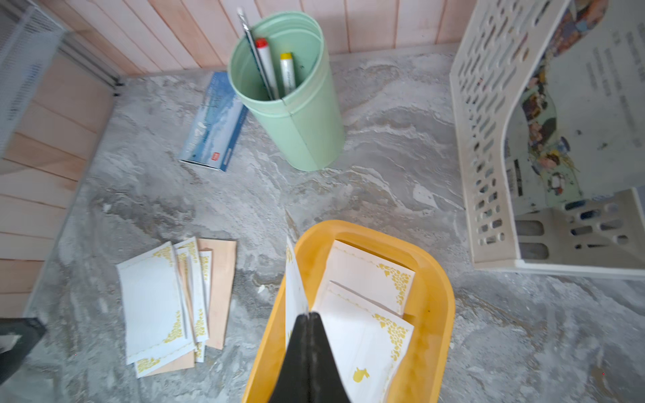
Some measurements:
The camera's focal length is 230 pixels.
Q: Checking: how far is the surface at (227, 337) from my camera right now?
A: Around 32.3 cm.
Q: Depth to the surface at (186, 34), please.
A: 44.1 cm, roughly.
Q: From this vantage point, how far off is the surface at (384, 388)?
A: Close to 24.7 cm.
Q: Say the depth of the surface at (229, 294).
A: It's 33.8 cm away.
